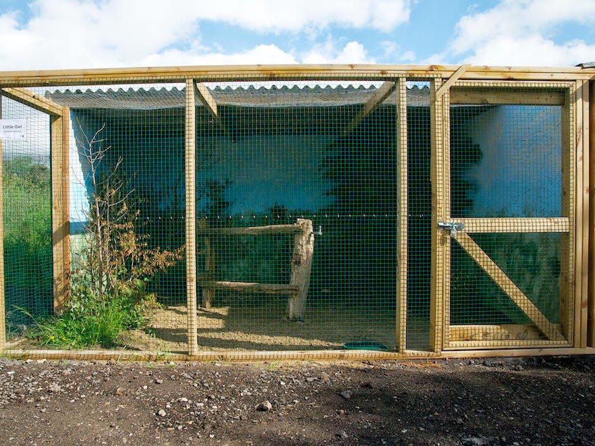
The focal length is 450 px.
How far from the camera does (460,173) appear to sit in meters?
5.15

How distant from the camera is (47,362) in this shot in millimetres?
3551

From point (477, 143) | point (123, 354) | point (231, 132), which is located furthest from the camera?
point (231, 132)

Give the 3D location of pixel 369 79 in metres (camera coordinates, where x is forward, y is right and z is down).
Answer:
(3.65, 0.59, -1.17)

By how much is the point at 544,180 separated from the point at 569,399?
2.14 m

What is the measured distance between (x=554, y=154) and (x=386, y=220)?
2.25 metres

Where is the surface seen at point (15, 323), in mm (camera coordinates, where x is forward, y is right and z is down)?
(4128, -2646, 938)

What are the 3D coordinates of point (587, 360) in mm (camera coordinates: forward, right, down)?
(3829, 2453, 1163)

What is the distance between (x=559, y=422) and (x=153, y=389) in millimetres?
2591

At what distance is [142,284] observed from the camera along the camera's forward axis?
4.69m

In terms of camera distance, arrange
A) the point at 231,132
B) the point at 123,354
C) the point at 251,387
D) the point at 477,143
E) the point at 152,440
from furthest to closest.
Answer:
the point at 231,132, the point at 477,143, the point at 123,354, the point at 251,387, the point at 152,440

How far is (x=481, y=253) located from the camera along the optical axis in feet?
12.3

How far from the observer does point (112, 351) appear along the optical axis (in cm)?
379

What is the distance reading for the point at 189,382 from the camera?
319 centimetres

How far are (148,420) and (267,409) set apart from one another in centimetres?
72

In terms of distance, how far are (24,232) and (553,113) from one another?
16.8 feet

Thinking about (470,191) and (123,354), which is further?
(470,191)

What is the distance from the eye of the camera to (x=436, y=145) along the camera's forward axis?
3.64 m

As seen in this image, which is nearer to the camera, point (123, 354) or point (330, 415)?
point (330, 415)

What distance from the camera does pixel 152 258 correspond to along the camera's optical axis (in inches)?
195

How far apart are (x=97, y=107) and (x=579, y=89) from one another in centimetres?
474

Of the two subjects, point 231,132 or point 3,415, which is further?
point 231,132

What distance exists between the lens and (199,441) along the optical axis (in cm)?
245
